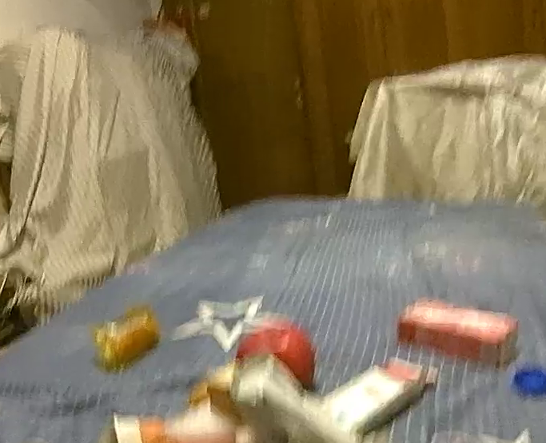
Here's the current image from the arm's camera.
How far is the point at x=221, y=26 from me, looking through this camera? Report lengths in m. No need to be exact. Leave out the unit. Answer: 2.88
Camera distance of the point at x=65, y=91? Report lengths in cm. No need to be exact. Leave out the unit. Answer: 164
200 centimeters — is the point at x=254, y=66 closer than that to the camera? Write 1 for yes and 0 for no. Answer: 0
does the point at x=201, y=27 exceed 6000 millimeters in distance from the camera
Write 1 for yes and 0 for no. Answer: 0
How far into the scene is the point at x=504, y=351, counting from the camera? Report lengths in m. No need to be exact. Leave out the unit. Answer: 0.45
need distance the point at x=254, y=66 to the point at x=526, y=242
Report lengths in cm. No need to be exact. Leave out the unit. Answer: 227
